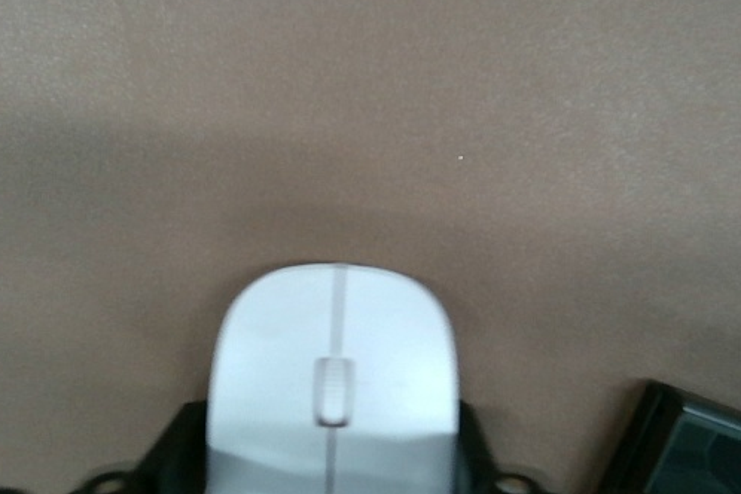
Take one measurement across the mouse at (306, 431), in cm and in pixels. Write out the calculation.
Actual span ≈ 5.7 cm
Edges: (207, 429), (455, 434)
Apparent span = √((455 - 207)² + (434 - 429)²) = 248 px
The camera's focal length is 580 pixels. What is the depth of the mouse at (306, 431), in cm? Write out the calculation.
Depth = focal length × actual span / apparent span = 580 × 5.7 / 248 = 13.3 cm
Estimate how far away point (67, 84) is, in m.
0.136
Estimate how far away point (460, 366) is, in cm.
14.4
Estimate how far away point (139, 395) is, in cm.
14.6
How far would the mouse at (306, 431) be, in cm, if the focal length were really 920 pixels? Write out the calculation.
Depth = focal length × actual span / apparent span = 920 × 5.7 / 248 = 21.1 cm
